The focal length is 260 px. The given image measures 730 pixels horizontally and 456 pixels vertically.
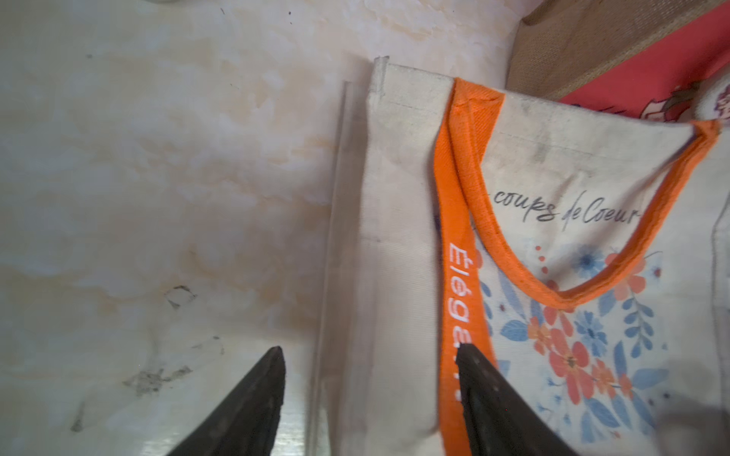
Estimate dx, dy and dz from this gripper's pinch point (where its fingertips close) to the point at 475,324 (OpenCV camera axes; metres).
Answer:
(0.069, 0.013, 0.067)

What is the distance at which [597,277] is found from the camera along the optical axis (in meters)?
0.200

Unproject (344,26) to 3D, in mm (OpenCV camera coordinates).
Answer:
(-22, -164, 233)

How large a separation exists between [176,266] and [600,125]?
0.308 meters

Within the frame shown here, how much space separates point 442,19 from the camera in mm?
283

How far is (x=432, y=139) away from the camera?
7.55 inches

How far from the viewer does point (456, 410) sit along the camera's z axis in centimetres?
14.4

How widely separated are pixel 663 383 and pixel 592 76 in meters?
0.243

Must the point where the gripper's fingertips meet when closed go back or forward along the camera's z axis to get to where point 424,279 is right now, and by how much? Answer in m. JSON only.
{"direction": "forward", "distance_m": 0.071}

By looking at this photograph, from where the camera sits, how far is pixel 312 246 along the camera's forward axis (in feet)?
0.597

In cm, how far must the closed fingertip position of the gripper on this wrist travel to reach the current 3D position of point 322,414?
8.9

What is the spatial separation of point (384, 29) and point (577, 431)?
1.140ft

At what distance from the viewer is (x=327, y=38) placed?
0.735 feet

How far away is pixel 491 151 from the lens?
0.197 meters

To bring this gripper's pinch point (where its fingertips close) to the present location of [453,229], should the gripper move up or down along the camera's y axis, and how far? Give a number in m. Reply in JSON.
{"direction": "up", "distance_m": 0.043}

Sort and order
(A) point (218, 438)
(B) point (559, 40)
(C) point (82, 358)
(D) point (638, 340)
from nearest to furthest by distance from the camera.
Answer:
(A) point (218, 438) < (C) point (82, 358) < (D) point (638, 340) < (B) point (559, 40)

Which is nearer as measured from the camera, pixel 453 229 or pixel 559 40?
pixel 453 229

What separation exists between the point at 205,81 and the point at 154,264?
0.394ft

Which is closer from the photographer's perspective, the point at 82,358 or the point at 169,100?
the point at 82,358

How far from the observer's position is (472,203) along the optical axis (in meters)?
0.184

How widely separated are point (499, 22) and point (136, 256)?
426mm

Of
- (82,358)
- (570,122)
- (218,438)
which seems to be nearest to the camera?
(218,438)

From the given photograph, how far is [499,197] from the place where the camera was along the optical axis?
0.206 metres

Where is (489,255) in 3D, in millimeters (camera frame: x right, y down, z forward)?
(93, 26, 196)

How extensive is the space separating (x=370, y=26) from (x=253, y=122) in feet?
0.486

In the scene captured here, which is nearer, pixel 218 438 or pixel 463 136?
pixel 218 438

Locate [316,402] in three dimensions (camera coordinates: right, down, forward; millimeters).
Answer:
(-32, 107, 158)
